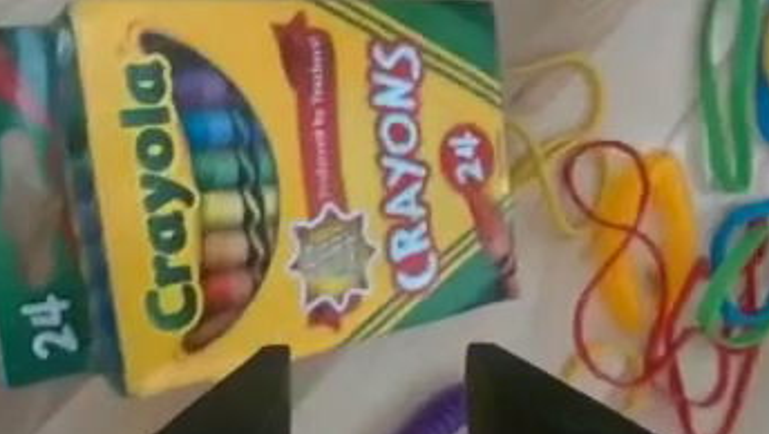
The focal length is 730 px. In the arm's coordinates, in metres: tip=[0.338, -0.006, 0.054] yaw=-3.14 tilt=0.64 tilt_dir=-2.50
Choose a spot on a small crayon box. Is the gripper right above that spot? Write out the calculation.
Small crayon box: pixel (273, 128)
Spot straight below the gripper: (220, 334)
Gap right in the image ≈ -0.002 m
Gap up in the image ≈ 0.042 m
Image right, in the arm's axes = (cos(yaw), sin(yaw)) = (cos(-3.14), sin(-3.14)) = (-1.000, -0.002)
Image up, in the arm's axes = (-sin(yaw), cos(yaw)) = (0.002, -1.000)
Move = gap right × image right + gap up × image up = -0.002 × (-1.000, -0.002) + 0.042 × (0.002, -1.000) = (0.002, -0.042) m
New position = tip + move = (0.338, -0.006) + (0.002, -0.042) = (0.340, -0.048) m
Length of the move = √(0.002² + (-0.042)²) = 0.042 m
Lined up (within 0.02 m)? 0.042 ≥ 0.02, so no
